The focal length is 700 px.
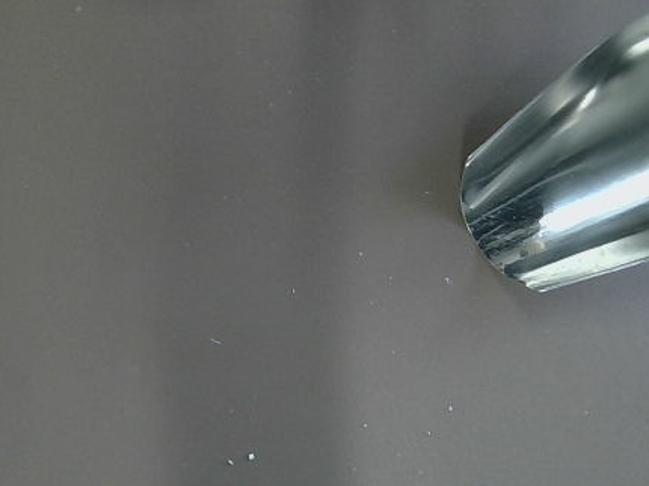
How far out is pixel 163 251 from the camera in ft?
1.155

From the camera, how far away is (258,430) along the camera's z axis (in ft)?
1.140

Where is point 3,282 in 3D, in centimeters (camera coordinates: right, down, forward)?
(-16.1, 2.1, 36.3)

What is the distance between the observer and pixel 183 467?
0.353 m

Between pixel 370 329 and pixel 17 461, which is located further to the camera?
pixel 17 461

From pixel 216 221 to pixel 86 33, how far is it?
0.363 ft

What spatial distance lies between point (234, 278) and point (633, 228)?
0.188 meters

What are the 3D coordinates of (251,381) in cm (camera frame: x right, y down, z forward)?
(-3.6, 6.9, 34.7)

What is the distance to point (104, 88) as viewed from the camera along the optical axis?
1.162ft

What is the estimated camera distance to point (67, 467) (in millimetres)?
361

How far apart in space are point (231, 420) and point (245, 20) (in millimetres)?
196

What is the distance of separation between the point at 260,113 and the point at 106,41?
0.083 metres

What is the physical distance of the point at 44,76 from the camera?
358 millimetres

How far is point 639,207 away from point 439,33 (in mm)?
122

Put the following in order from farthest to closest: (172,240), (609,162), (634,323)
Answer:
(172,240)
(634,323)
(609,162)

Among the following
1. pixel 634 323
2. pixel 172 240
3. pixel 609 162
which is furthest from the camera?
pixel 172 240

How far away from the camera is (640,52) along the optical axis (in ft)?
0.958

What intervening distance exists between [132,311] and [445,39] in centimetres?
20.2

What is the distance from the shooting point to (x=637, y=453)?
0.323m

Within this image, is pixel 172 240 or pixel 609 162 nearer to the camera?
pixel 609 162

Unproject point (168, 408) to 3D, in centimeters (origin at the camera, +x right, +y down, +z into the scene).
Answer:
(-7.9, 8.3, 35.3)

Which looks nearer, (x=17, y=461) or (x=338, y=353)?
(x=338, y=353)

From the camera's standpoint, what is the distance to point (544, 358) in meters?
0.329
